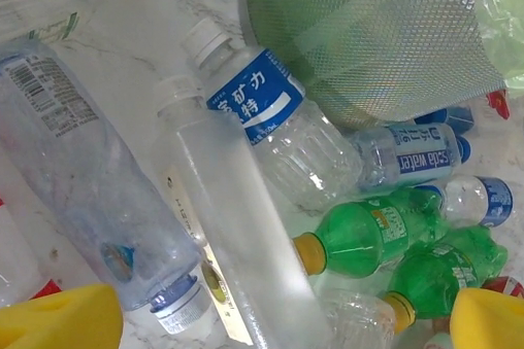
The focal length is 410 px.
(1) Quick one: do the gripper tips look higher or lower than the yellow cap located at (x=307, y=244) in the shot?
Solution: In the shot, the gripper tips appear lower than the yellow cap located at (x=307, y=244).
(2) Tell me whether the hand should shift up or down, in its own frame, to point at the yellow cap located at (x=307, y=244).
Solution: Shift down.
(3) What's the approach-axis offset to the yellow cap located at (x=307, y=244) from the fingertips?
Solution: The yellow cap located at (x=307, y=244): 165 millimeters.
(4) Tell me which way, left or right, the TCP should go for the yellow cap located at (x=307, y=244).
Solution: Right, judging by the image.
